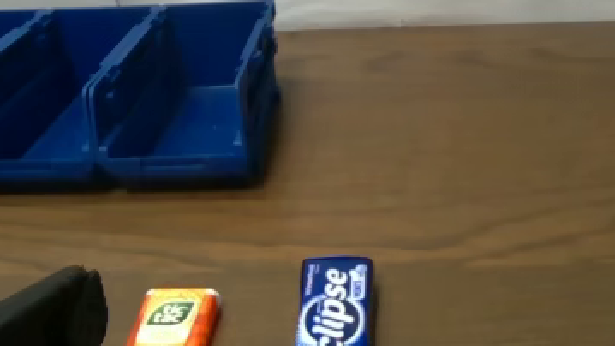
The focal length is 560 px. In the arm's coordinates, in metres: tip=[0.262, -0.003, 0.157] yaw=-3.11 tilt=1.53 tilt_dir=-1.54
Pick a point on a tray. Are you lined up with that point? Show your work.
Tray: pixel (48, 105)
Where the gripper would land if it went straight down: below the picture
Offset right in the picture ≈ -0.274 m
Offset up in the picture ≈ 0.313 m
Picture right, in the arm's axes = (cos(yaw), sin(yaw)) = (cos(-3.11), sin(-3.11)) = (-1.000, -0.032)
Picture up, in the arm's axes = (-sin(yaw), cos(yaw)) = (0.032, -1.000)
Move = offset right * picture right + offset up * picture up = -0.274 * (-1.000, -0.032) + 0.313 * (0.032, -1.000) = (0.284, -0.304) m
Goal = tip + move = (0.262, -0.003) + (0.284, -0.304) = (0.546, -0.307) m
Length of the move = sqrt(0.284^2 + (-0.304)^2) = 0.416 m
Lined up (within 0.02 m)? 0.416 >= 0.02, so no
